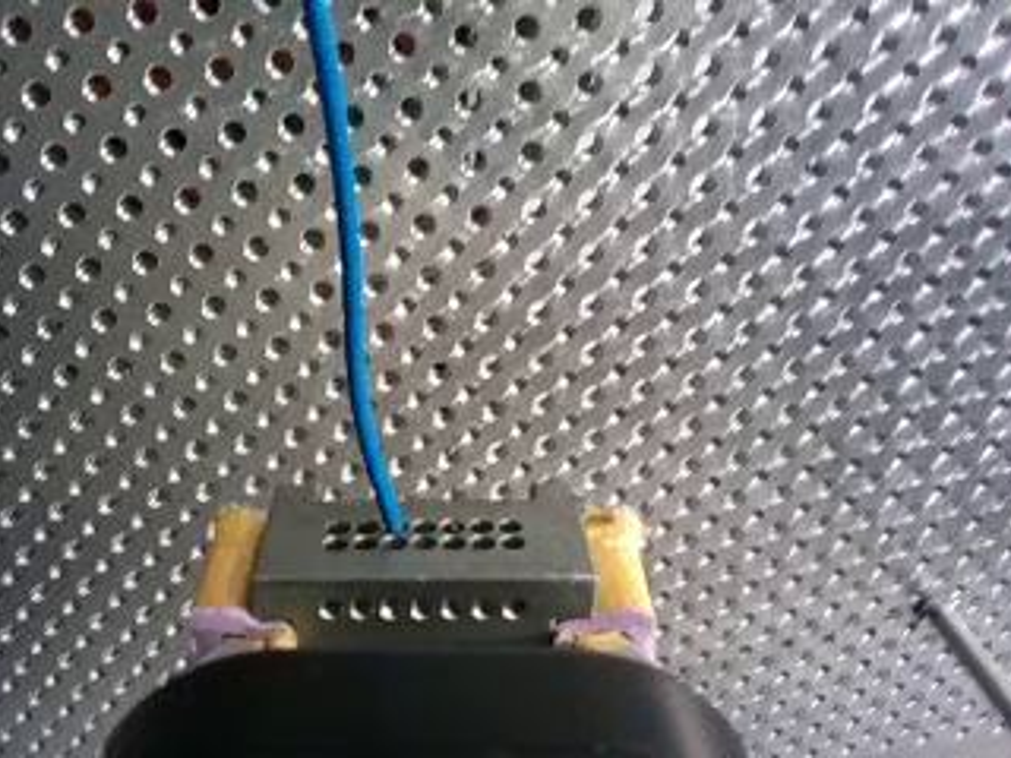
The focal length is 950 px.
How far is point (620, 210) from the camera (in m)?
0.341
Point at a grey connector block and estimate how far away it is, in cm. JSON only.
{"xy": [421, 589], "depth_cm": 11.3}
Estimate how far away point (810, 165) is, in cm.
34.3
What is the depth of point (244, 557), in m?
0.121
